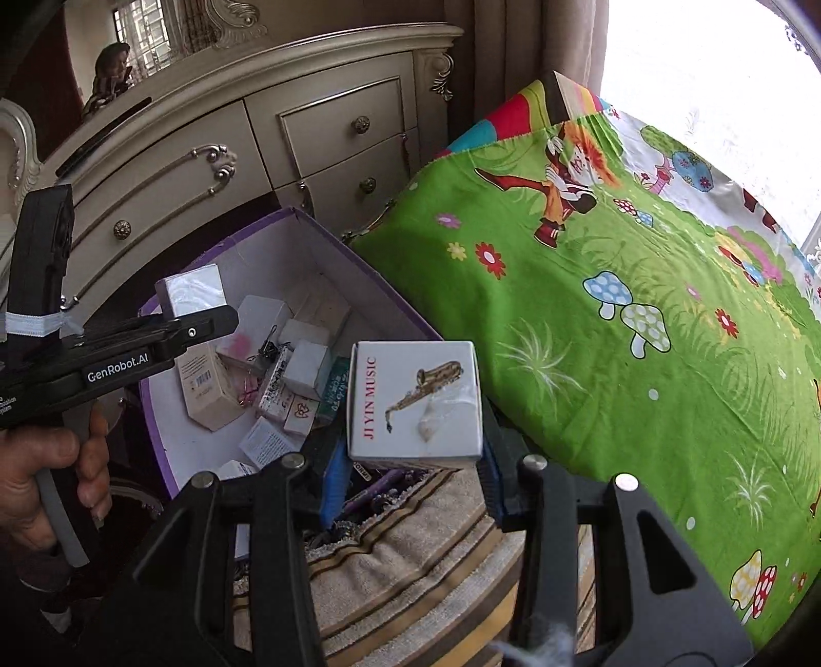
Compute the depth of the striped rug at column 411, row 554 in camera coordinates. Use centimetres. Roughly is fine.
13 centimetres.
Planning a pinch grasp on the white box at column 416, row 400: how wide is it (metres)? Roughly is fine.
0.04 metres.
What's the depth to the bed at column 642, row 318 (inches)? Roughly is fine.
9 inches.
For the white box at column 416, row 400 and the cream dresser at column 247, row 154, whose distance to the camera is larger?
The cream dresser.
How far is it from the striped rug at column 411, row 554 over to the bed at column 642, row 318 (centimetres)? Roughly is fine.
26 centimetres.
